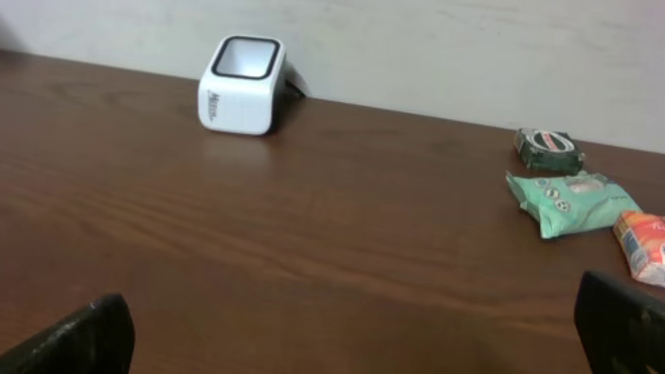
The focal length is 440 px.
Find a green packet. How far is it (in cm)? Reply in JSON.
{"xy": [577, 204], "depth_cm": 39.4}
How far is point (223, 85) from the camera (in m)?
0.501
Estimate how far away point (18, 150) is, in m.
0.456
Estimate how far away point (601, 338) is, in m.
0.082
